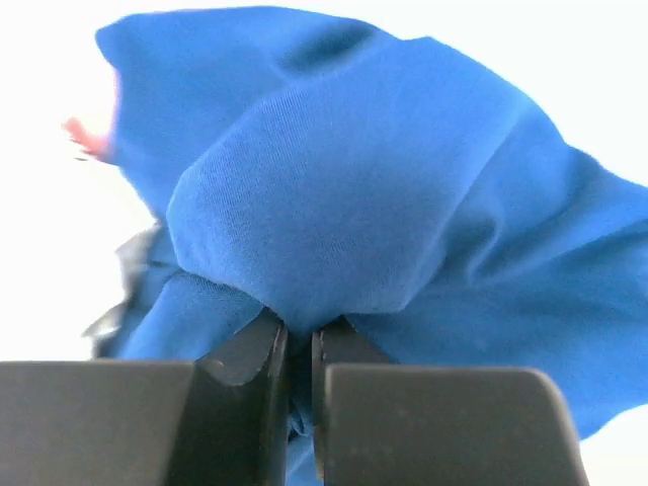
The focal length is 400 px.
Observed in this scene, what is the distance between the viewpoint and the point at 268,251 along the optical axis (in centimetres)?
10.4

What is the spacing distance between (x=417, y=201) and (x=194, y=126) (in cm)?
9.5

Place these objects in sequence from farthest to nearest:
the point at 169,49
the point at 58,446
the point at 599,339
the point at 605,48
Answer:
1. the point at 605,48
2. the point at 169,49
3. the point at 599,339
4. the point at 58,446

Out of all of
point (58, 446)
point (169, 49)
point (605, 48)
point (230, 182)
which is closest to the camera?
point (58, 446)

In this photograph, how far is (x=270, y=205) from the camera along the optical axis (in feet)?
0.348

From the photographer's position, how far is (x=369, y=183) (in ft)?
0.375

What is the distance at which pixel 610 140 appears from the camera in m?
0.197

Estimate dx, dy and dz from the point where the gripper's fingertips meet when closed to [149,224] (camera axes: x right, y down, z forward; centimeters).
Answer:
(-6.8, -2.7, 1.9)

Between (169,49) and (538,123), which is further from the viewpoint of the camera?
(169,49)

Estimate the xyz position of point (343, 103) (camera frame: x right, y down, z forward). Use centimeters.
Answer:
(0.6, -4.3, 11.7)

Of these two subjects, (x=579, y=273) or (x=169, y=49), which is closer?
(x=579, y=273)

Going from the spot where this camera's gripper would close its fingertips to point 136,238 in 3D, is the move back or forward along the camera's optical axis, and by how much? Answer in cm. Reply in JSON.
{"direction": "forward", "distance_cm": 2.0}

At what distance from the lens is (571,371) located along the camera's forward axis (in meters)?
0.137

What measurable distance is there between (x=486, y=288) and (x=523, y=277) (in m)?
0.015

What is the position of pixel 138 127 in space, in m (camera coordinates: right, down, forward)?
(-0.078, -0.051, 0.165)

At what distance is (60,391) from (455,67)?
5.29 inches

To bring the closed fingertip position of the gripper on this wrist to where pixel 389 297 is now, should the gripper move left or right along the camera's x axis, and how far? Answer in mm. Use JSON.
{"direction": "right", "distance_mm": 24}

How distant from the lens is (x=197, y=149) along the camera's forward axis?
15.6 cm

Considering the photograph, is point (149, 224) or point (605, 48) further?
point (605, 48)

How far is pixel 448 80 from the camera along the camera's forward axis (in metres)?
0.126

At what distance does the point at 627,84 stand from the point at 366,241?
18.0 cm

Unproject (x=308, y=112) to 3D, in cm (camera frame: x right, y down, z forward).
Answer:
(-0.5, -3.9, 11.4)

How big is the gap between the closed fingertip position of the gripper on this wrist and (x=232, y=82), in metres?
0.086

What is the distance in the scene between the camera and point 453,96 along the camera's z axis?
0.412 ft

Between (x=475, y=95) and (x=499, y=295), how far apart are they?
0.068 m

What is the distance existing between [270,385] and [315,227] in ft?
0.158

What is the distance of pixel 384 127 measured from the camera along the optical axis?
0.389 ft
